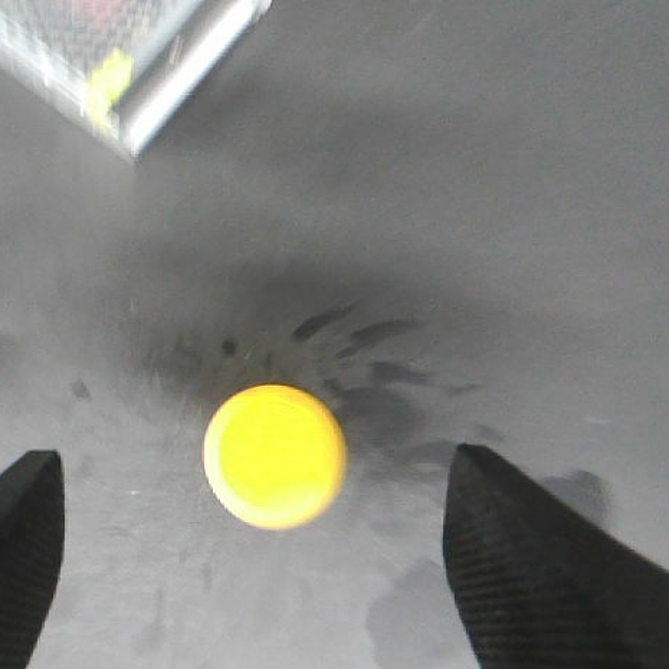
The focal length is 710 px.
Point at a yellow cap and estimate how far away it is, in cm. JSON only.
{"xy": [274, 439], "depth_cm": 19.6}
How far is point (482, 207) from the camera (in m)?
0.283
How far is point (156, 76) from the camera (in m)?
0.275
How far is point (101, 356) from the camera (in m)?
0.278
